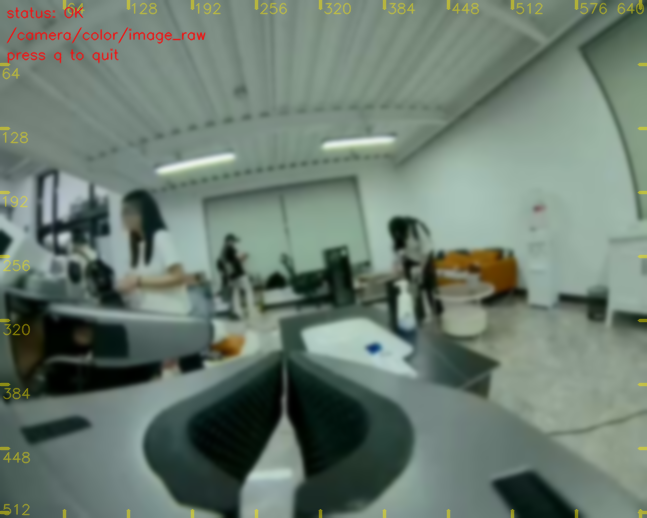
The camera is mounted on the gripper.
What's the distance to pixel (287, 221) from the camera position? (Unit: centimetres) 476 cm
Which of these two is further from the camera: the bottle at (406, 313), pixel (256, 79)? Pixel (256, 79)
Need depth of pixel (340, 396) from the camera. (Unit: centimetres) 7 cm
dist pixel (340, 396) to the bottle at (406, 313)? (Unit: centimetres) 76 cm
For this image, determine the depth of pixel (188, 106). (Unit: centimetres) 194 cm
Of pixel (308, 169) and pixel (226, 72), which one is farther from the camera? Pixel (308, 169)
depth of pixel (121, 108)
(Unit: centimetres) 148 cm
